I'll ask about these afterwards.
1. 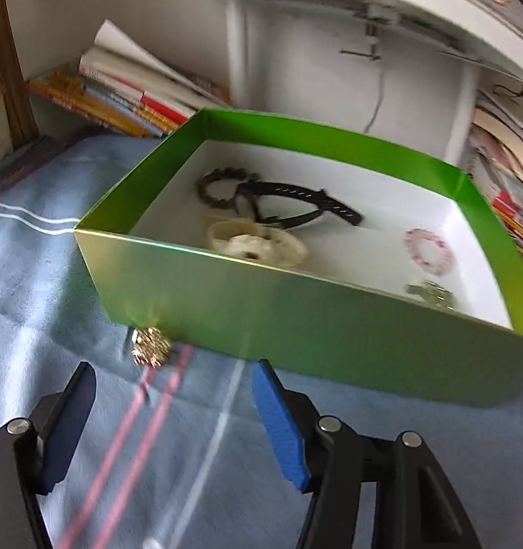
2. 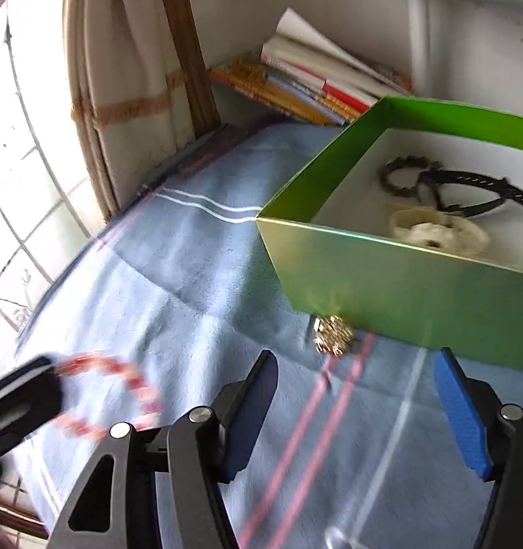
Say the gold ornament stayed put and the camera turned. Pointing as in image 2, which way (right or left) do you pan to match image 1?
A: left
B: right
B
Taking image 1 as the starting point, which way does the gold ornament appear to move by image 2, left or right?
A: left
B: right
B
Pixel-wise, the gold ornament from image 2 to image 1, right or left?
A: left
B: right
A
